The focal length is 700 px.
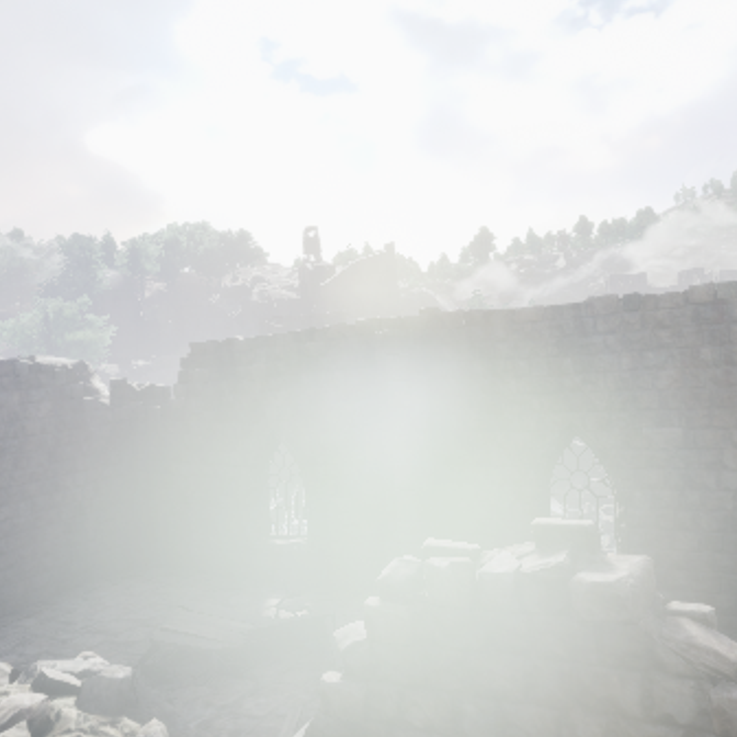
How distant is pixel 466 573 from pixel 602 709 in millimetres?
1555

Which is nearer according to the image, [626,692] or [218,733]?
[626,692]

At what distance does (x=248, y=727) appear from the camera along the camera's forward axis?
12044 mm

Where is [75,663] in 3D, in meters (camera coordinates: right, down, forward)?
(-5.58, 5.64, 13.89)

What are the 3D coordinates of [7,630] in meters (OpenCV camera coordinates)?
(-8.75, 6.37, 17.68)

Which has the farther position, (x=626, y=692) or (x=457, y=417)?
(x=457, y=417)

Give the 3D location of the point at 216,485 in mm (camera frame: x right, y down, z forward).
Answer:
(-4451, 3448, 20998)

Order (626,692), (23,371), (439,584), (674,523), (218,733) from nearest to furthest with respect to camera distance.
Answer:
(626,692)
(439,584)
(218,733)
(674,523)
(23,371)

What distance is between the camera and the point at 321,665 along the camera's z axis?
14.1 meters

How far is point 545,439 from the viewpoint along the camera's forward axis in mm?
15933

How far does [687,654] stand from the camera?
5700mm

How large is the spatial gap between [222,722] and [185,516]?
996 centimetres

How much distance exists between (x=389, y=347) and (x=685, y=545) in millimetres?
7771

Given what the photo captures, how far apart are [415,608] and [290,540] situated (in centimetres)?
1361

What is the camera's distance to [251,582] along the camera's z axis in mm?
20176

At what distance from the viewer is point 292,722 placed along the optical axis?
11.8 metres

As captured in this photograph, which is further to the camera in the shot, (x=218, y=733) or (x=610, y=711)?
(x=218, y=733)

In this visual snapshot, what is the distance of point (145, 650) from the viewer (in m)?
15.9

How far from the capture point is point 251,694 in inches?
521

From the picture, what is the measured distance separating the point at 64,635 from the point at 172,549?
16.4 ft

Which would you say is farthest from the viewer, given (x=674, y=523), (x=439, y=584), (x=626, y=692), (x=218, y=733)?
(x=674, y=523)

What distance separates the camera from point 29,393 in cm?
1956

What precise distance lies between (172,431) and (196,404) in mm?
1346
